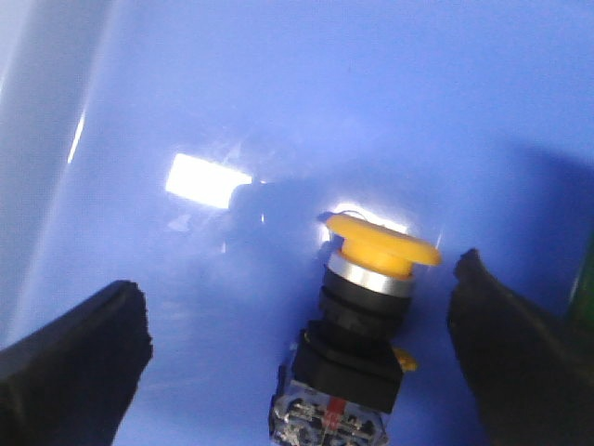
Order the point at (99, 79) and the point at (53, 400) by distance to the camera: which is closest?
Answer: point at (53, 400)
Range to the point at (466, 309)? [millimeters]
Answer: 109
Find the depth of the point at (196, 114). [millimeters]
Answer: 158
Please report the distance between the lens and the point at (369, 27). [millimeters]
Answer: 158
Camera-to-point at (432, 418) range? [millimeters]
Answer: 161
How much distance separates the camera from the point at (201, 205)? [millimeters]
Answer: 159
